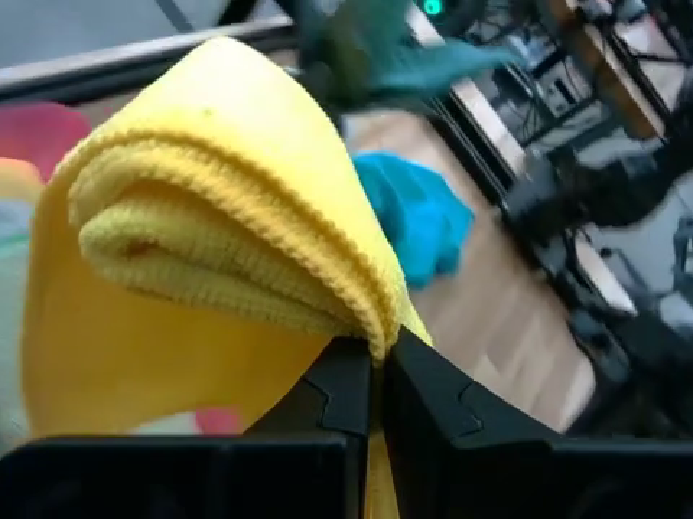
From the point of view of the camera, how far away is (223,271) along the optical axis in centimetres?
9.5

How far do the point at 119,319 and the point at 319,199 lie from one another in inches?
3.01

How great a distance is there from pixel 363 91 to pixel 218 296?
28.3 cm

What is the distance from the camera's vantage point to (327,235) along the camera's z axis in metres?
0.089

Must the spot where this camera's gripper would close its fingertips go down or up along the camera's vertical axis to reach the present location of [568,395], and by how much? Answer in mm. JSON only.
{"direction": "down", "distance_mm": 151}

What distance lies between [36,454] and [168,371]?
0.110 m

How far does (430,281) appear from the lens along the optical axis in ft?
1.712

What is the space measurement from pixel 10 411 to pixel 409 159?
481 mm

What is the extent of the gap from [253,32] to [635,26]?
4.432ft

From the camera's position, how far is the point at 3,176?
0.269 metres

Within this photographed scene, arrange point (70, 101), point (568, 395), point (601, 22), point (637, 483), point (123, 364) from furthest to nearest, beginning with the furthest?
1. point (601, 22)
2. point (568, 395)
3. point (70, 101)
4. point (123, 364)
5. point (637, 483)

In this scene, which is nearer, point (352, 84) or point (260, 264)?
point (260, 264)

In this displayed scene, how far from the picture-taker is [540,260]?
2.116ft

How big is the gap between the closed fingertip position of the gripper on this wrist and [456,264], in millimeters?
436

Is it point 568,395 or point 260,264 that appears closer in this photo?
point 260,264

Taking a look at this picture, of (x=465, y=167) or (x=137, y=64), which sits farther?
(x=465, y=167)

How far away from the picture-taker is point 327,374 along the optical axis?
7.6cm

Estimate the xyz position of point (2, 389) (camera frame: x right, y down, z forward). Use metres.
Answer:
(-0.174, 0.066, 0.231)

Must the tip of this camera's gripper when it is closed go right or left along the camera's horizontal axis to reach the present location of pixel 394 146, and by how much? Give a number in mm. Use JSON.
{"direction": "right", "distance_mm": 51}

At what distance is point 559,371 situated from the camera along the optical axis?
596mm

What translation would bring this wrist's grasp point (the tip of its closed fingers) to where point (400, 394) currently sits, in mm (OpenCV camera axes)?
(1, 3, -31)

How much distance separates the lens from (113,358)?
134 mm

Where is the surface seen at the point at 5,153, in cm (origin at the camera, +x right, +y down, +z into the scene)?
(-21.3, -6.6, 28.6)

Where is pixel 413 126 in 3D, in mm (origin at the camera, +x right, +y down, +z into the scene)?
(89, -177, 622)

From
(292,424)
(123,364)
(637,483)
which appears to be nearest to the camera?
(637,483)

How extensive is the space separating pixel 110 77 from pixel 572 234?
0.584 m

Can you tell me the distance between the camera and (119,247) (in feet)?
0.308
